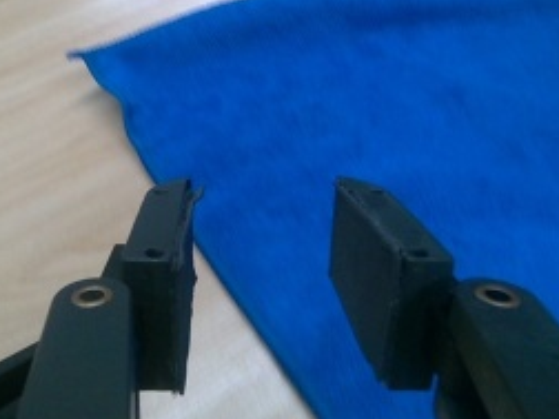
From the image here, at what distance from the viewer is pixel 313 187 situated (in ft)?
0.727

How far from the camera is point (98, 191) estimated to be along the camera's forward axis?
0.214 meters

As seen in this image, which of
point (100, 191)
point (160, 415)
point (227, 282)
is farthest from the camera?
point (100, 191)

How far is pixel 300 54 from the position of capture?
27.0cm

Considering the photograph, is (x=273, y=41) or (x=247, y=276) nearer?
(x=247, y=276)

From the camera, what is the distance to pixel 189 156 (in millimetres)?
227

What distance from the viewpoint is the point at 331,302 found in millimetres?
190

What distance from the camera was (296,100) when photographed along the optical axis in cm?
25.2

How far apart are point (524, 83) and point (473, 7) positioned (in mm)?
65

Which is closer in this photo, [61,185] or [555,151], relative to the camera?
[61,185]

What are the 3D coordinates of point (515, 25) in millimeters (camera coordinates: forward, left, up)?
(297, -136, 108)

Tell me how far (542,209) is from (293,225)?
0.106 metres

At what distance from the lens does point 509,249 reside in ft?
0.686

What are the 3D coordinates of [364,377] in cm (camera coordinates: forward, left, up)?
(17.5, -2.9, -5.9)

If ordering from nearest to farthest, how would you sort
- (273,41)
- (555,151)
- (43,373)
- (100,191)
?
(43,373)
(100,191)
(555,151)
(273,41)

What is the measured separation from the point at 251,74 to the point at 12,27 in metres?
0.161

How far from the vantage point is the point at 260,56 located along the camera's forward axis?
10.53 inches

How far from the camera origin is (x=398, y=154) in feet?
0.771

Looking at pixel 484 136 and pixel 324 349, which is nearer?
pixel 324 349

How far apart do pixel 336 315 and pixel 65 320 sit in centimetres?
13.7

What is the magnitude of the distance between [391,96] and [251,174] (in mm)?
89

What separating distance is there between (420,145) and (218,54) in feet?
0.387

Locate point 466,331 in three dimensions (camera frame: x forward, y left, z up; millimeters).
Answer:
(70, -25, -16)
